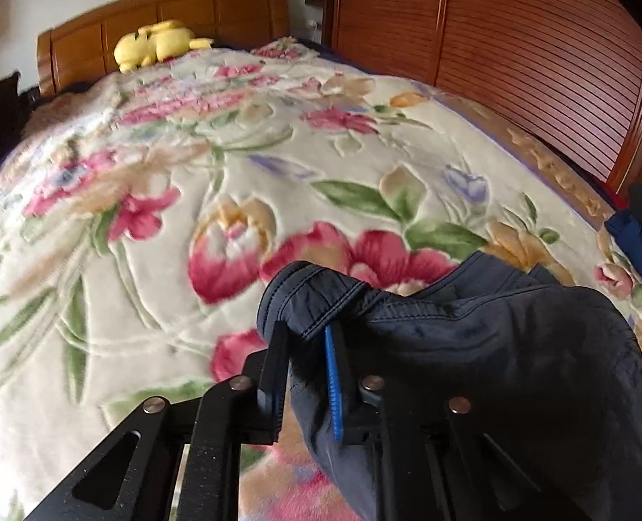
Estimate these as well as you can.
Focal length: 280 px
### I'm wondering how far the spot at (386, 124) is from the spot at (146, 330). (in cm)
roughly 48.6 cm

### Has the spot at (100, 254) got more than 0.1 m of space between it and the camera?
yes

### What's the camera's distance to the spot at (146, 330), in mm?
roughly 184 mm

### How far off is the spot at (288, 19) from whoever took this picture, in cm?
roughly 116.2 cm

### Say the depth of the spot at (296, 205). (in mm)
roughly 294 mm

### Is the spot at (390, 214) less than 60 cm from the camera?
yes

